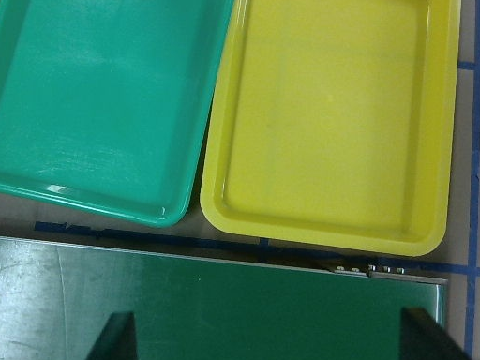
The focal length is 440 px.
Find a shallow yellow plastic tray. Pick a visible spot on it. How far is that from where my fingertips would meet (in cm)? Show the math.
Where the fingertips would meet: pixel (264, 319), depth ≈ 16.0 cm
Shallow yellow plastic tray: pixel (329, 153), depth ≈ 48.9 cm
Ahead = object depth − fingertip depth = 48.9 − 16.0 = 32.9 cm
Right of the fingertips ≈ 9.7 cm
Down from the fingertips ≈ -6.8 cm
Distance = √(ahead² + right² + down²) = √(32.9² + 9.7² + (-6.8)²) = 35.0 cm
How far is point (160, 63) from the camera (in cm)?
49.0
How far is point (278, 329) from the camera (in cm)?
40.1
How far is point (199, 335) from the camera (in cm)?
39.8
